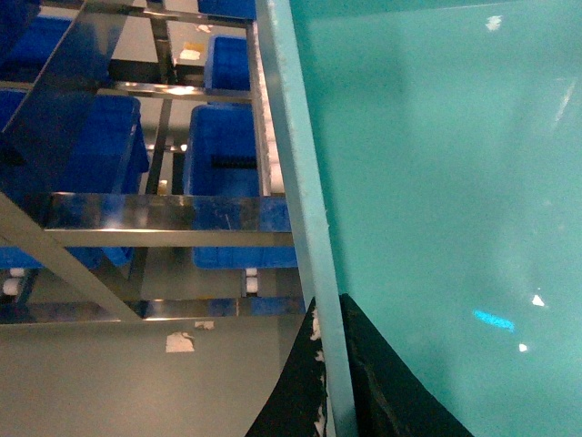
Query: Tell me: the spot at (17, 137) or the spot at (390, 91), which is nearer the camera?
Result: the spot at (390, 91)
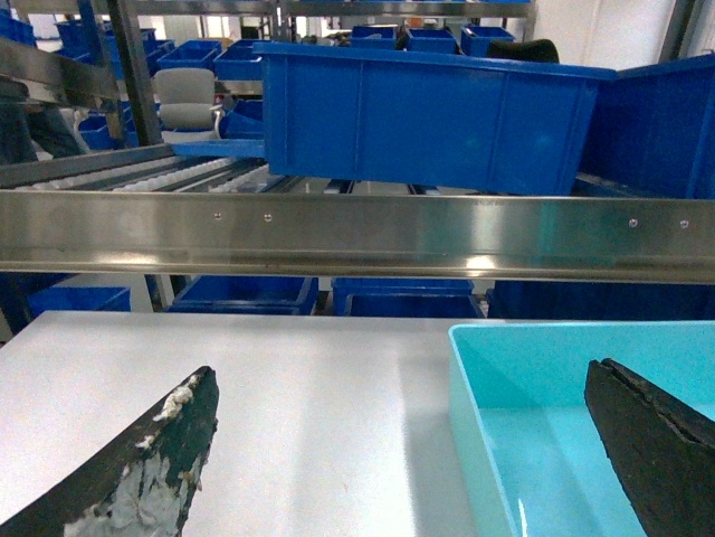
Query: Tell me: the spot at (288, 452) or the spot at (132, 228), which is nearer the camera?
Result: the spot at (288, 452)
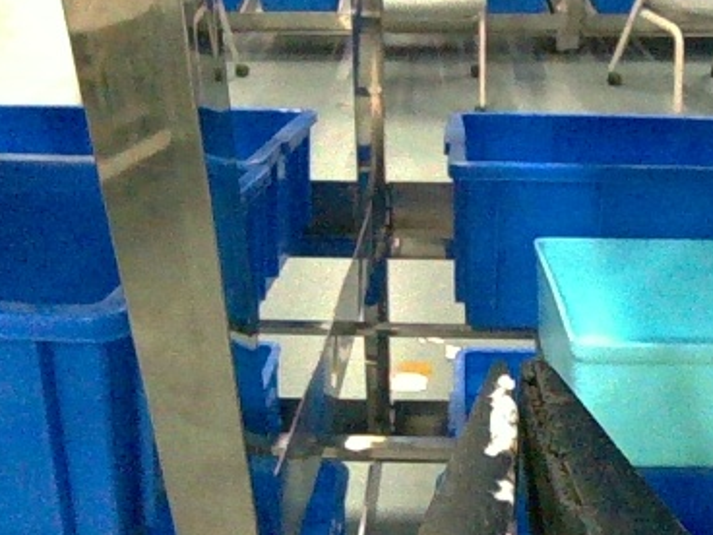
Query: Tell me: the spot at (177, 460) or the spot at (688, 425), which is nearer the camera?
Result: the spot at (177, 460)
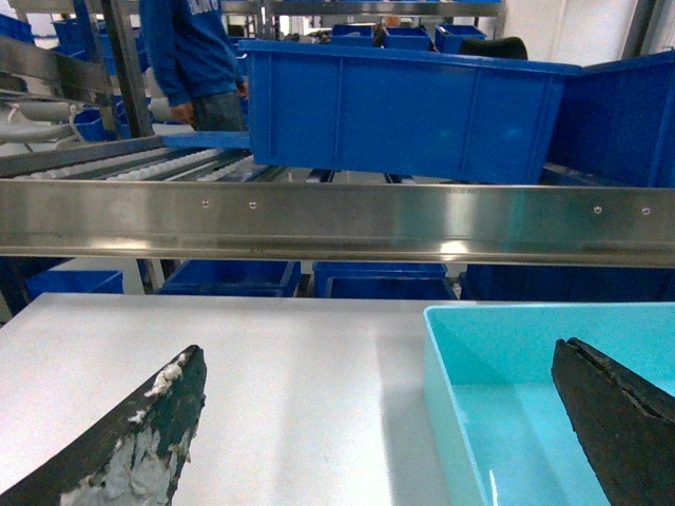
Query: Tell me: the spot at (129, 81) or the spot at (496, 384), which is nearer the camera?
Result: the spot at (496, 384)
